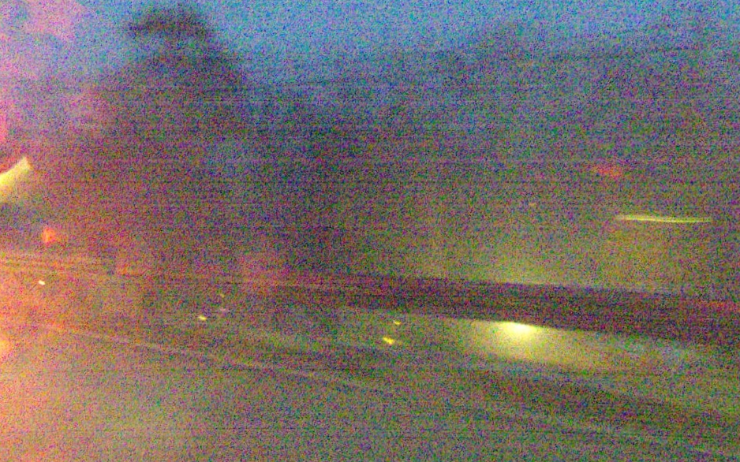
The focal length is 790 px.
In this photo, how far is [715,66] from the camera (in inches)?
1987

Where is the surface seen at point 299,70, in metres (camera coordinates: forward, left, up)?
(60.29, 5.51, 12.11)

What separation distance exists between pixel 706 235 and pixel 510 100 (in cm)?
1372

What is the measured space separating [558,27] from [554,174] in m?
13.6

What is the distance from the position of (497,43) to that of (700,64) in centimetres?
1167

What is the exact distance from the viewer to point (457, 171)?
4857 centimetres

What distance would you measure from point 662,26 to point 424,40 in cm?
1762

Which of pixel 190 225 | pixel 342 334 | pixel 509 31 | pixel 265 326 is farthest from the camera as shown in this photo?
pixel 342 334

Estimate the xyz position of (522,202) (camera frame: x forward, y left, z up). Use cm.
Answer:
(5306, -993, 189)

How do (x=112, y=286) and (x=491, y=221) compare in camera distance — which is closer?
(x=112, y=286)

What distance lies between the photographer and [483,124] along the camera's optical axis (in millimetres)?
51485

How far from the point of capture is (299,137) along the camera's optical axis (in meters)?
60.4

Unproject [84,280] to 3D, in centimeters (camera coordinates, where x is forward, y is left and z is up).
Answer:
(939, 350, -59)

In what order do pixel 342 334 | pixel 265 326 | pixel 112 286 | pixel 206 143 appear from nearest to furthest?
pixel 112 286 → pixel 206 143 → pixel 265 326 → pixel 342 334

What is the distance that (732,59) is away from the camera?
49.8 metres

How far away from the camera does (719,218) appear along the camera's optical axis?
156ft

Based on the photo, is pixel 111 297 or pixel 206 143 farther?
pixel 206 143

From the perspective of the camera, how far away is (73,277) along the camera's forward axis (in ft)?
31.3

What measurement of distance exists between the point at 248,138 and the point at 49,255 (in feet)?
75.3

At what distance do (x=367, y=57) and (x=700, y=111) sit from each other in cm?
2368

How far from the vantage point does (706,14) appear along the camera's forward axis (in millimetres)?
48062

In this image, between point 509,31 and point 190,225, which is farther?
point 509,31

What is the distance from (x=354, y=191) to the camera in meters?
47.6
